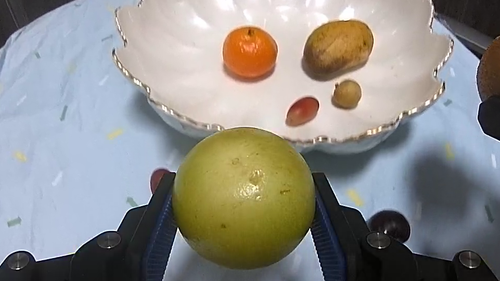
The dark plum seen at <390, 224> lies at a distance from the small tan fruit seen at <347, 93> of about 10.9 cm.
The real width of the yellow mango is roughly 4.7 cm.
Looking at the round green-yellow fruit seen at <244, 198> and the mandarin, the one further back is the mandarin.
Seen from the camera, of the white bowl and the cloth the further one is the white bowl.
